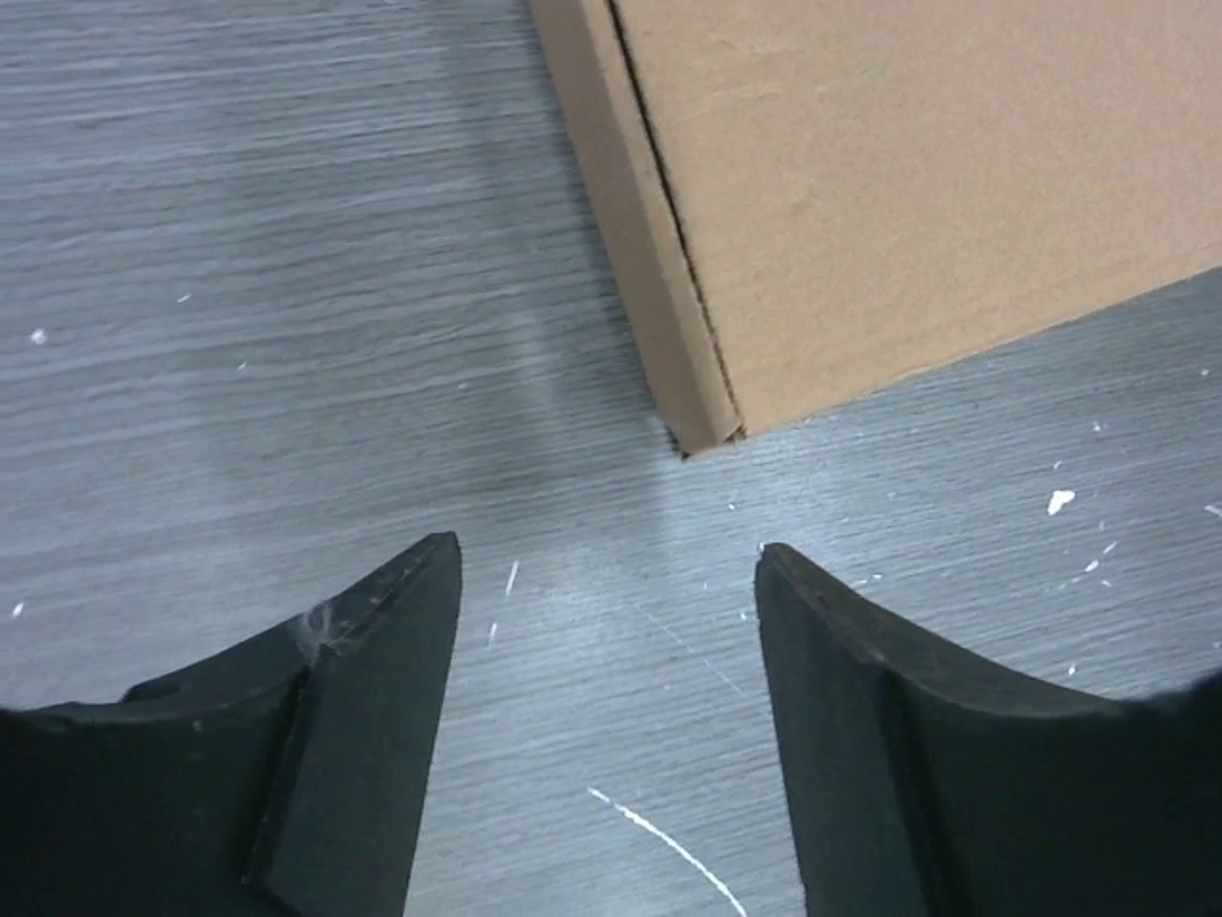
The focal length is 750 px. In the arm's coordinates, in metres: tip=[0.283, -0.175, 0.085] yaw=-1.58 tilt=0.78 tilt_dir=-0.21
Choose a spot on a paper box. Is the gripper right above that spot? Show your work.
Paper box: pixel (917, 190)
Spot straight below the gripper: (557, 490)
Error right in the image ≈ 0.069 m
Error up in the image ≈ 0.075 m
Image right, in the arm's axes = (cos(yaw), sin(yaw)) = (cos(-1.58), sin(-1.58)) = (-0.009, -1.000)
Image up, in the arm's axes = (-sin(yaw), cos(yaw)) = (1.000, -0.009)
Move = error right × image right + error up × image up = 0.069 × (-0.009, -1.000) + 0.075 × (1.000, -0.009) = (0.074, -0.070) m
Goal = tip + move = (0.283, -0.175) + (0.074, -0.070) = (0.357, -0.245) m
Length of the move = √(0.074² + (-0.070)²) = 0.102 m
Lined up (within 0.02 m)? 0.102 ≥ 0.02, so no
